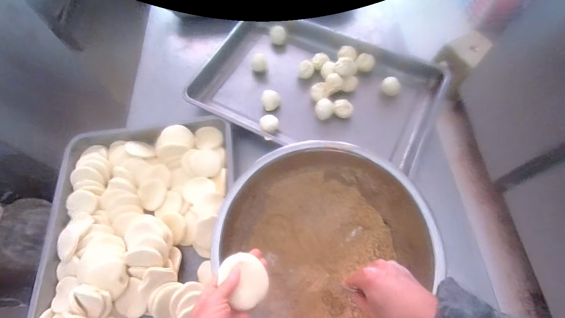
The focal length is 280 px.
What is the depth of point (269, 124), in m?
0.69
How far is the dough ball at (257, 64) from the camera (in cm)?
81.0
